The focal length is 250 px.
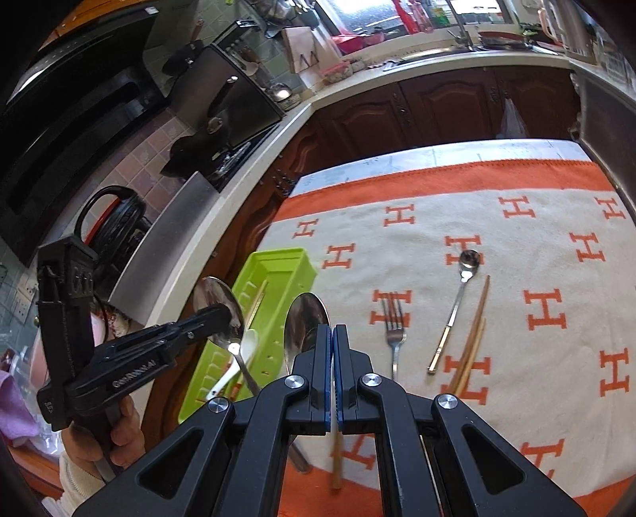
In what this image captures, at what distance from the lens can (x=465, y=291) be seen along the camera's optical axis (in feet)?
0.753

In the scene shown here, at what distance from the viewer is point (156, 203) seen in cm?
79.6

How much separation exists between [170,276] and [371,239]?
0.385 m

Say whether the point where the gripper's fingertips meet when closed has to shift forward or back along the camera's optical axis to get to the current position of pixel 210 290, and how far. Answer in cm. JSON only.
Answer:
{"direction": "forward", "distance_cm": 6.8}

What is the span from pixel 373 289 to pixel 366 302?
19 mm

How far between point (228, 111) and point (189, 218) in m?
0.433

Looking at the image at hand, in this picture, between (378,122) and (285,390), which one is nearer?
(285,390)

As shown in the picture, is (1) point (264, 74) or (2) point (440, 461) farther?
(1) point (264, 74)

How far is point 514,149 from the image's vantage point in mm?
302

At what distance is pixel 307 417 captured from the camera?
68 mm

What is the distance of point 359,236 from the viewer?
1.173 feet

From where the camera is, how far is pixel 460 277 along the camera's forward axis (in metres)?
0.241

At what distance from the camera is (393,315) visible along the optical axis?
258 mm

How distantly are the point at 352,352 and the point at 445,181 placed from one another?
1.125 feet

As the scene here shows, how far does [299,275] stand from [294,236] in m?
0.142

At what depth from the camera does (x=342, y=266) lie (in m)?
0.339

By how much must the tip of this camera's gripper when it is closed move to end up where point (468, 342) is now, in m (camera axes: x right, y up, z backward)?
(0.131, -0.029, -0.069)

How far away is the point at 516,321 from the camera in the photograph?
18.2 cm

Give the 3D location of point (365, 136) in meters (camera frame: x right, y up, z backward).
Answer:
(0.147, 0.554, -0.871)

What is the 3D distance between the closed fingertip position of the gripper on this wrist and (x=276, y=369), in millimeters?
186

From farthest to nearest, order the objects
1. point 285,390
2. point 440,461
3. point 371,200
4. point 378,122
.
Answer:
point 378,122, point 371,200, point 285,390, point 440,461

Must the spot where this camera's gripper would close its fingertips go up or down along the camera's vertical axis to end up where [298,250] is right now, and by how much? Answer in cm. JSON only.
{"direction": "up", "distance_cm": 6.8}

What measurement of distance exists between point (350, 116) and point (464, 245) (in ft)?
2.631

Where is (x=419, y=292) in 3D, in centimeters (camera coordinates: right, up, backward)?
(10.0, -2.1, -25.9)

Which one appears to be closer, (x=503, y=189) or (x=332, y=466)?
(x=332, y=466)

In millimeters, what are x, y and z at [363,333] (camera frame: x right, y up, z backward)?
(39, -67, -264)

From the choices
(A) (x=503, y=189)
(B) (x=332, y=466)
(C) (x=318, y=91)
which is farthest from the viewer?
(C) (x=318, y=91)
